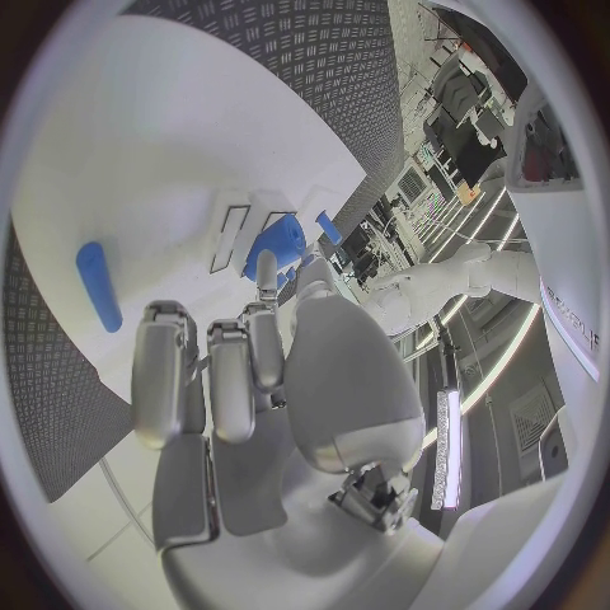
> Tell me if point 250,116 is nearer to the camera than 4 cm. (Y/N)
N
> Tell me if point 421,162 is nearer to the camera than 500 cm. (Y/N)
Y
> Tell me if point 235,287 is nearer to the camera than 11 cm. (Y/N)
N
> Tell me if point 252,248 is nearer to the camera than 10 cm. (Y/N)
N
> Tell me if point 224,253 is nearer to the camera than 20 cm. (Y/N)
Y
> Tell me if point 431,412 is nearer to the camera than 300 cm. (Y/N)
Y
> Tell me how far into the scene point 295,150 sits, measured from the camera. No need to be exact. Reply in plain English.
Maybe 11 cm.
